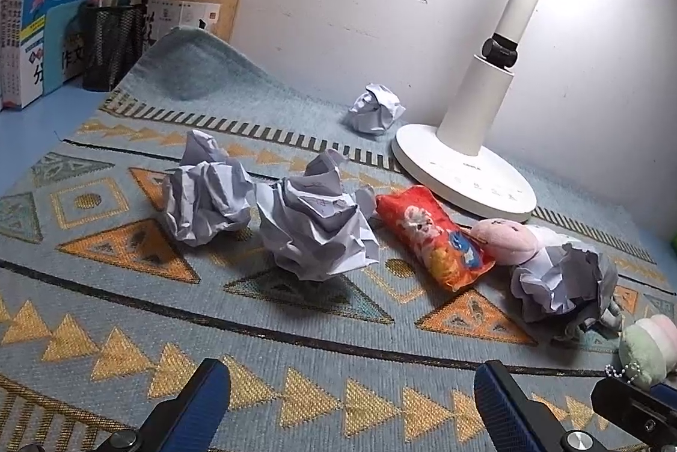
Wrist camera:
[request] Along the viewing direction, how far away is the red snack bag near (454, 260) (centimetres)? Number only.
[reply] 20.1
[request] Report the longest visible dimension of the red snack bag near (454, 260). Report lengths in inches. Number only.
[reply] 2.9
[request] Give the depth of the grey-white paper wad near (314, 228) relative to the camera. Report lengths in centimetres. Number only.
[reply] 15.9
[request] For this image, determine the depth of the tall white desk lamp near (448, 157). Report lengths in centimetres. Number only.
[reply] 32.8
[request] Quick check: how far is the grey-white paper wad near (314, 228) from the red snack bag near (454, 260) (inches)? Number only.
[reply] 3.4
